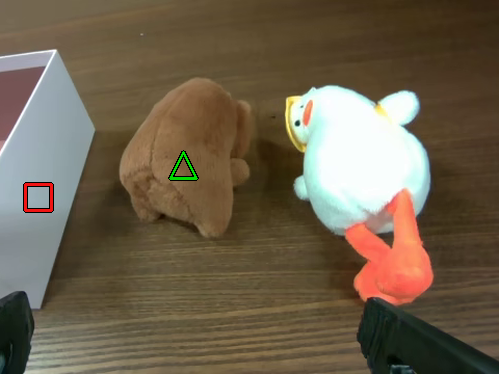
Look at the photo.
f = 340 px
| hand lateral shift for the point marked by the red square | left 11.8 cm |
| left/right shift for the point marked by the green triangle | left 1.2 cm |
